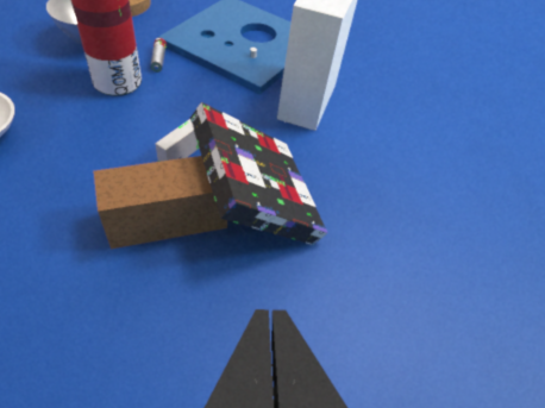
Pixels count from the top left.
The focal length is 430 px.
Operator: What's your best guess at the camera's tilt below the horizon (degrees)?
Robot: 49
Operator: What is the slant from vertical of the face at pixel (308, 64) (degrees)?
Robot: 0
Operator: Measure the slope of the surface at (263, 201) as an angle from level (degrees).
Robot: 36
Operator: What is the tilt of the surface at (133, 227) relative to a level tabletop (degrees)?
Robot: 90
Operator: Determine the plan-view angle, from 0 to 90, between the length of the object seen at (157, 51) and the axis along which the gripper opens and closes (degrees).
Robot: 87
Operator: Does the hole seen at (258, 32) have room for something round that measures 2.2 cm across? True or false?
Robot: True
